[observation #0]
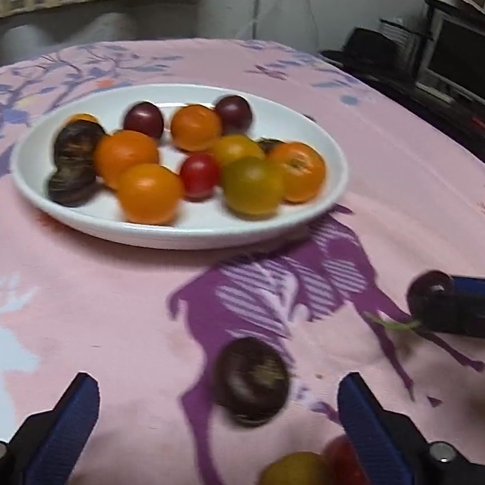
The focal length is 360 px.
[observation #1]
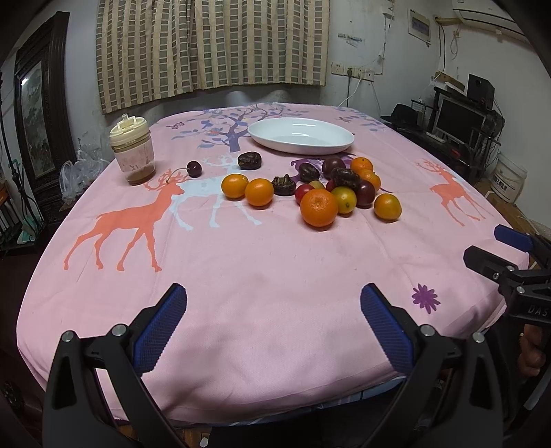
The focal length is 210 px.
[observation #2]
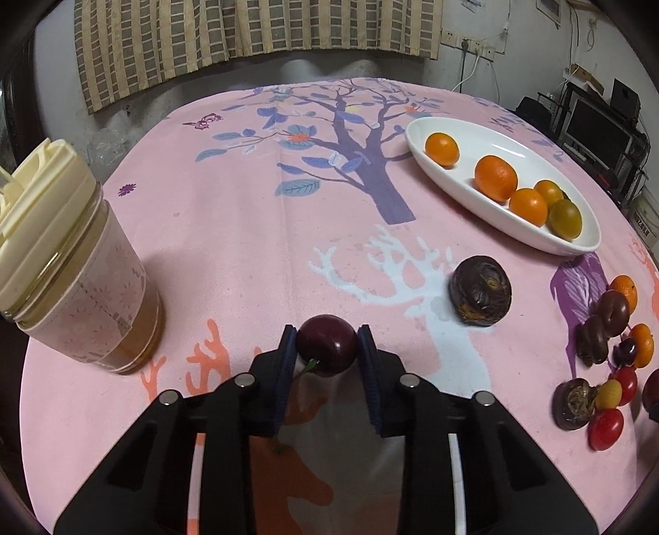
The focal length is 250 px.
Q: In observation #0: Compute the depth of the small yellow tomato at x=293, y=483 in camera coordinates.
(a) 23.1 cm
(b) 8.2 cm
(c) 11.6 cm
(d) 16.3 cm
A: (c) 11.6 cm
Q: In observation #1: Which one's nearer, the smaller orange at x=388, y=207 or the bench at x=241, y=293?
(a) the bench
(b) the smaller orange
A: (a) the bench
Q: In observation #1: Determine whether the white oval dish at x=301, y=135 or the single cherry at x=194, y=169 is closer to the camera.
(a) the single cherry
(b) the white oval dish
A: (a) the single cherry
